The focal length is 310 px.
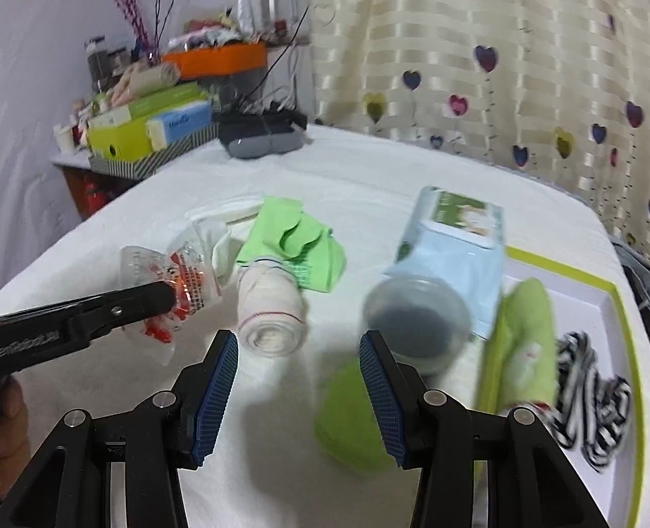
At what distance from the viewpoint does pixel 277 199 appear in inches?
12.49

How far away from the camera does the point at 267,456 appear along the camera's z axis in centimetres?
16.5

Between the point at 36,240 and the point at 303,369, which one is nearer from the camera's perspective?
the point at 303,369

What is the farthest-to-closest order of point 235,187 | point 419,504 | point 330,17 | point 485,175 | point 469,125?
point 469,125 → point 330,17 → point 485,175 → point 235,187 → point 419,504

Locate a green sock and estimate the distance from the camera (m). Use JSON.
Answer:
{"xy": [527, 346], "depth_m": 0.165}

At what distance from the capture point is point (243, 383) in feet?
0.673

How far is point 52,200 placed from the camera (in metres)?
0.810

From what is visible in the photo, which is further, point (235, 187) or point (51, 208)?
point (51, 208)

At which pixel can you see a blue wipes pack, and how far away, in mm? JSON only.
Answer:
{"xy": [451, 234], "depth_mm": 222}

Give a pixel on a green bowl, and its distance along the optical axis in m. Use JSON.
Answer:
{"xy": [352, 422], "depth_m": 0.131}

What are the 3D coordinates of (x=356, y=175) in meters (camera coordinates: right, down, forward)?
(0.047, -0.128, 0.445)

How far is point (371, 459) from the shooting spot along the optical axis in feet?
0.422

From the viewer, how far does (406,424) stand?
73mm

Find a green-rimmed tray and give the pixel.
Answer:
[620,322]

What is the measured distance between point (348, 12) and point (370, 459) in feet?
2.379

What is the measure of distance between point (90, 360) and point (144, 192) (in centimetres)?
31.2

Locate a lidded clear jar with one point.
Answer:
(418, 320)

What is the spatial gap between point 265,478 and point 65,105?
1.242 meters

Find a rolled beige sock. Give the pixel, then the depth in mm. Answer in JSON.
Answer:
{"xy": [270, 320], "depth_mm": 196}

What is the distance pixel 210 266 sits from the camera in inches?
7.40

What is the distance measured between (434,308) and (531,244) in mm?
243

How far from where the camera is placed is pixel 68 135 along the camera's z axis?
71.9cm

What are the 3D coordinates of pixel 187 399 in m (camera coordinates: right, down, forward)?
(-0.037, 0.037, 0.074)
